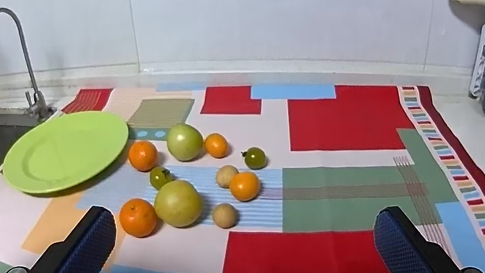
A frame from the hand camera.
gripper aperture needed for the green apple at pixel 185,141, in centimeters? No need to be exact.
roughly 5 centimeters
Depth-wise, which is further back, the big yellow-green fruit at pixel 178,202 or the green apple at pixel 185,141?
the green apple
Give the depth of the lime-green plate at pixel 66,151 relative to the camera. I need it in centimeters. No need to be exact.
roughly 45 centimeters
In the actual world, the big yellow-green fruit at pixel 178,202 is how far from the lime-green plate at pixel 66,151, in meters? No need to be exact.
roughly 0.26 meters
